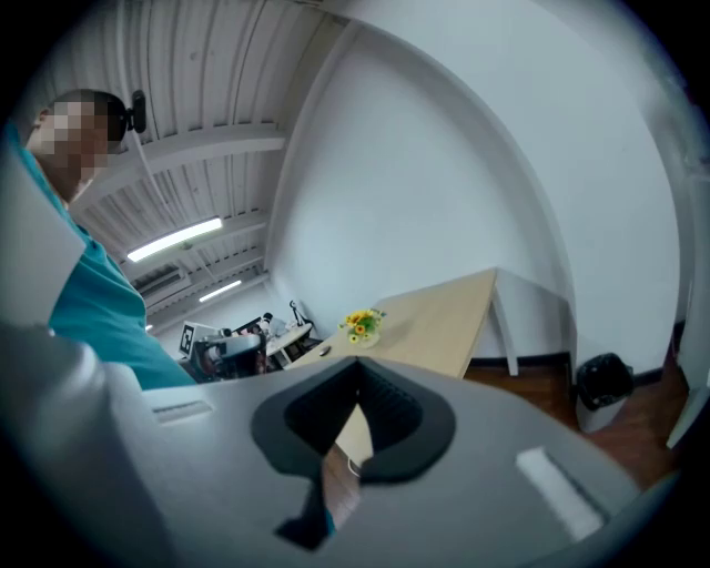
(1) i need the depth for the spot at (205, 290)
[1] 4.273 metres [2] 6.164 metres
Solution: 1
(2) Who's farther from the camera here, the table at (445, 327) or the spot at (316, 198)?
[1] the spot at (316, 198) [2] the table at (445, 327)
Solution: 1
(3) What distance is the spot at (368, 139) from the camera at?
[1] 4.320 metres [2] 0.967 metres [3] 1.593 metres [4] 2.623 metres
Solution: 2
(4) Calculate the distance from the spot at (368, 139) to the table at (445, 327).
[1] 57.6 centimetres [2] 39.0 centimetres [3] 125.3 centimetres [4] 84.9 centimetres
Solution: 3
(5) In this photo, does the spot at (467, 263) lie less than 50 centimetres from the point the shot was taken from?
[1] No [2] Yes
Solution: 1
